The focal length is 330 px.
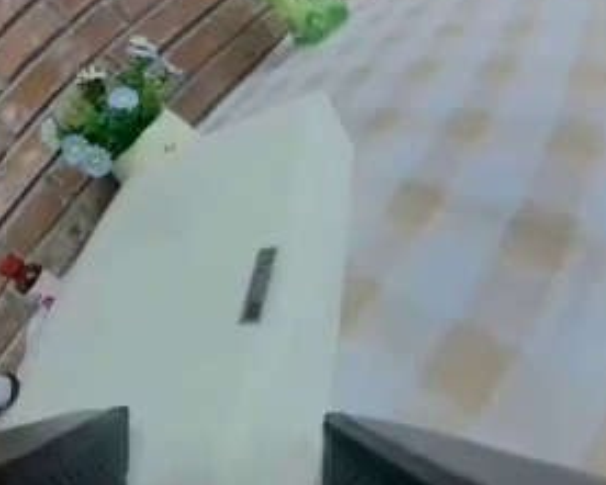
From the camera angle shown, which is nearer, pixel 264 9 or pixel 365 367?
pixel 365 367

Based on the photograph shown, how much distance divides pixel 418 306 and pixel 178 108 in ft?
1.515

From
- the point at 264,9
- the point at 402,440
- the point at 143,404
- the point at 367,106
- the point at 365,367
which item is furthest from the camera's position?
the point at 264,9

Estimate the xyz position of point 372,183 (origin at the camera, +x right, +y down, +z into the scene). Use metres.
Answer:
(0.048, -0.040, 0.231)

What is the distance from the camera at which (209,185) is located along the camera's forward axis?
0.217 m

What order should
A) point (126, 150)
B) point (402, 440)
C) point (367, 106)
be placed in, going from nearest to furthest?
1. point (402, 440)
2. point (367, 106)
3. point (126, 150)

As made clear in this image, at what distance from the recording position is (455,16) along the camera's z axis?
0.320 m

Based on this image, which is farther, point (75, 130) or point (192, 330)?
point (75, 130)

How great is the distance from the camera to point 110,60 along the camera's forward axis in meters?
0.383

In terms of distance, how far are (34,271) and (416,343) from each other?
0.427m

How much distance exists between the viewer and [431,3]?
1.202 feet

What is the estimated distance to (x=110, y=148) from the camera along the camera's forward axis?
33.7cm

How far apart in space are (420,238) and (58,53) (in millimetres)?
485

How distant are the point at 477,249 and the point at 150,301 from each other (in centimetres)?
16.3

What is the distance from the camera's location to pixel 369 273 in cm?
18.9

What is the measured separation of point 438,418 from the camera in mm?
129

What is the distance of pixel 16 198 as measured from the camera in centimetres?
34.8

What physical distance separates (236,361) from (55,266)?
17.59 inches

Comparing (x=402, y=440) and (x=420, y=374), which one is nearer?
(x=402, y=440)

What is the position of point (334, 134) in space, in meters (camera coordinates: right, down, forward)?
(0.024, -0.076, 0.233)

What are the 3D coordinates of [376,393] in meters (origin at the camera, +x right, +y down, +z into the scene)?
(0.035, 0.068, 0.146)

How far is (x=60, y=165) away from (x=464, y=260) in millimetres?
482

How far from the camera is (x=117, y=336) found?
0.128 metres
